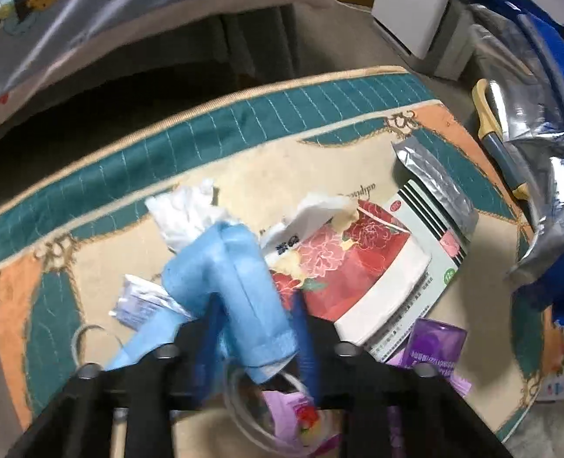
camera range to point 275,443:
11.6cm
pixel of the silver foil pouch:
433,182
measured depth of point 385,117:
23.1cm
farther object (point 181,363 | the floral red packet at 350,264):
the floral red packet at 350,264
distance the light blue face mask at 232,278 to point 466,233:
17.4cm
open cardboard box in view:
N
